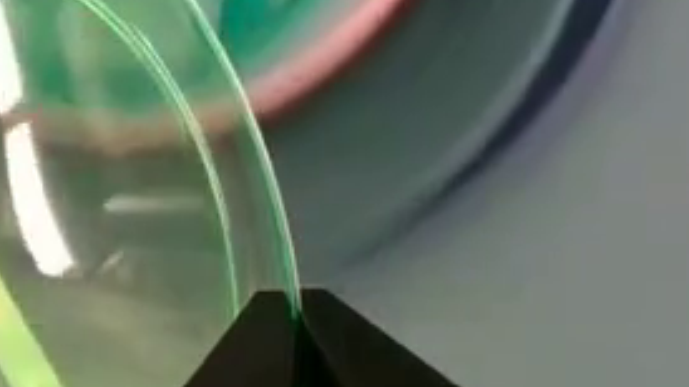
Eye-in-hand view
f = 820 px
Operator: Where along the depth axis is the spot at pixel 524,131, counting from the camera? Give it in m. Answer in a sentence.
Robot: In this image, the depth of the spot at pixel 524,131 is roughly 0.250 m.
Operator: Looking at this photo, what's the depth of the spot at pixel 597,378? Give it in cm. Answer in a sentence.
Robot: The estimated depth of the spot at pixel 597,378 from the camera is 23.8 cm.
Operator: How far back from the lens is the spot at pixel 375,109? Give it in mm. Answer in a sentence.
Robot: The estimated depth of the spot at pixel 375,109 from the camera is 257 mm.
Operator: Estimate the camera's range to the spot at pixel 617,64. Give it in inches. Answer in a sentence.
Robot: Looking through the camera, the spot at pixel 617,64 is about 9.8 in away.
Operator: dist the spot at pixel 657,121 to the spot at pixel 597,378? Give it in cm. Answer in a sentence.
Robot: The direct distance between the spot at pixel 657,121 and the spot at pixel 597,378 works out to 7.4 cm.
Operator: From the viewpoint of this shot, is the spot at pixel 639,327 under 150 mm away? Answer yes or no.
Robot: no
